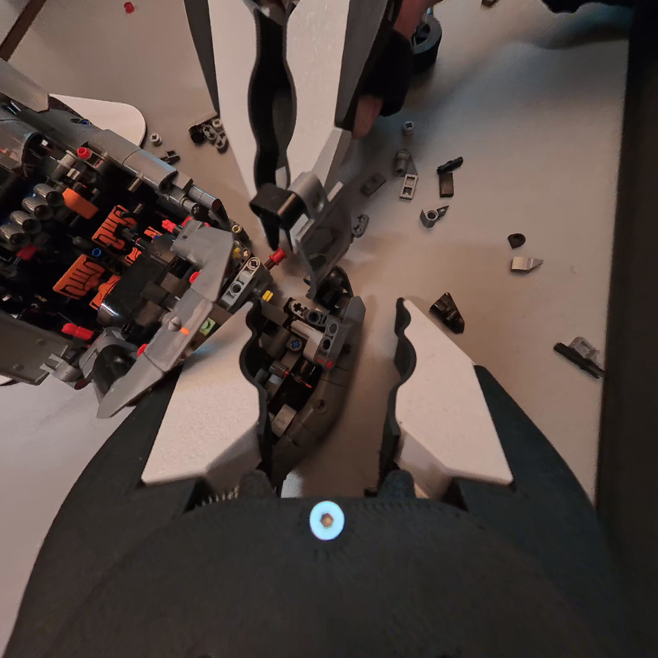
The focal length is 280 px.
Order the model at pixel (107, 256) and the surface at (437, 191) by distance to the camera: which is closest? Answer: model at pixel (107, 256)
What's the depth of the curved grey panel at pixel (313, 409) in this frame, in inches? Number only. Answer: 5.2
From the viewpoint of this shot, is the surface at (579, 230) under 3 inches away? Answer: No
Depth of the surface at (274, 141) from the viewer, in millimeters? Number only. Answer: 137
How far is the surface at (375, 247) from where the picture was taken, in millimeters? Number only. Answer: 175
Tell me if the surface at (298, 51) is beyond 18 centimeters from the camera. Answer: No
